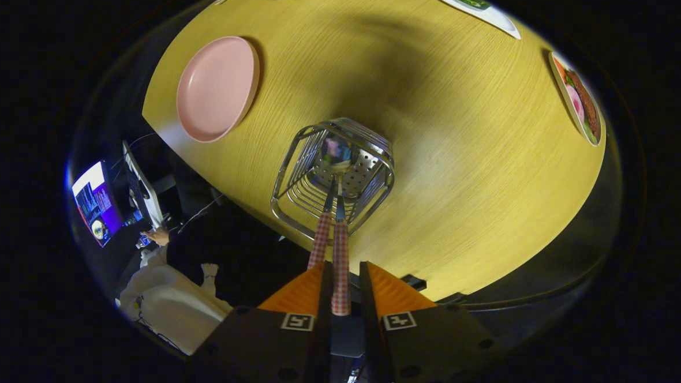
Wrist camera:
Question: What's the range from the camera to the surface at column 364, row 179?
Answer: It's about 21.8 cm away.

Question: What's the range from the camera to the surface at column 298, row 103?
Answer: It's about 19.8 cm away.

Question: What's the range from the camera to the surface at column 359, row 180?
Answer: It's about 22.1 cm away.

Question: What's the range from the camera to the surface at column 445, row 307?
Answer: It's about 6.3 cm away.

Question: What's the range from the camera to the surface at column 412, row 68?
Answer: It's about 14.4 cm away.

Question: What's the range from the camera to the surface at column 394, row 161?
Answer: It's about 20.3 cm away.

